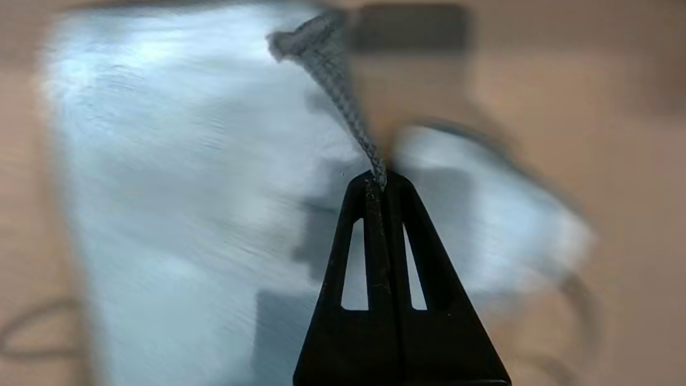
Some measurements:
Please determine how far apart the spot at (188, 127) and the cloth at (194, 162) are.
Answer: 1.3 cm
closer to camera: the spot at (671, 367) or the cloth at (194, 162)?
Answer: the cloth at (194, 162)
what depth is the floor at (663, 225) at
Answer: 16.2 cm
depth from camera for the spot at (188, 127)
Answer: 14.8 cm
